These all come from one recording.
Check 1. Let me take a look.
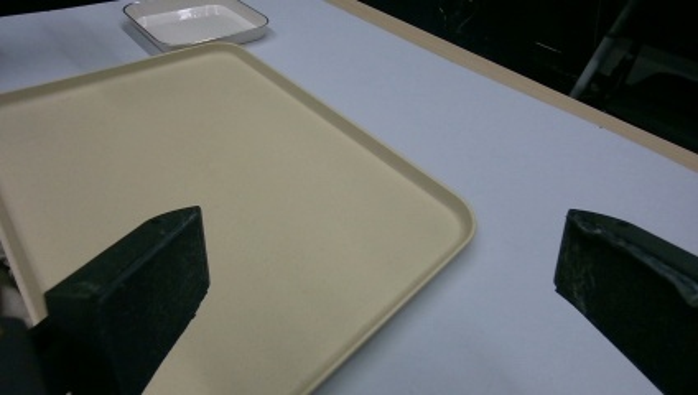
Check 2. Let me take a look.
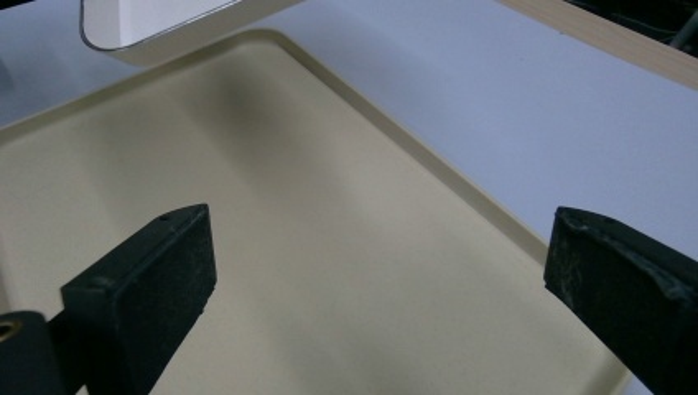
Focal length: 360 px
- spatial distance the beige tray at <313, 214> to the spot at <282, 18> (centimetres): 25
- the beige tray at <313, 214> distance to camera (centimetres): 23
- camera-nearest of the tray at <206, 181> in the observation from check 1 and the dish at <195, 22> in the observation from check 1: tray
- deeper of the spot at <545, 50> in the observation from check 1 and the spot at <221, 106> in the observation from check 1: spot at <545, 50> in the observation from check 1
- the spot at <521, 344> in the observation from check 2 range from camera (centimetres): 19
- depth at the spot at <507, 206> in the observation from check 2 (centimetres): 24
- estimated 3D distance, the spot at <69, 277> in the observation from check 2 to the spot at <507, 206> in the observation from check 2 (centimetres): 28
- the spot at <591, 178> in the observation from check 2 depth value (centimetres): 25
